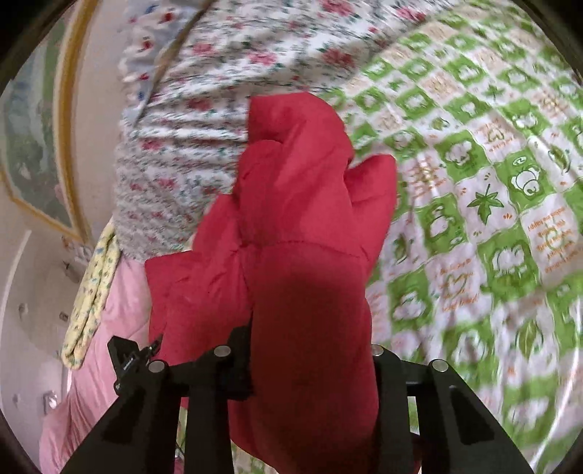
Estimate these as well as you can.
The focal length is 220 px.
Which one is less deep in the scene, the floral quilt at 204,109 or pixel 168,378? pixel 168,378
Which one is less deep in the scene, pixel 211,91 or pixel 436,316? pixel 436,316
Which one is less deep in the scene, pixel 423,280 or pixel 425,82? pixel 423,280
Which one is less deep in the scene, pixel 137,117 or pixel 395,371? pixel 395,371
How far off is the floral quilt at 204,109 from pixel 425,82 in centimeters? 34.5 centimeters
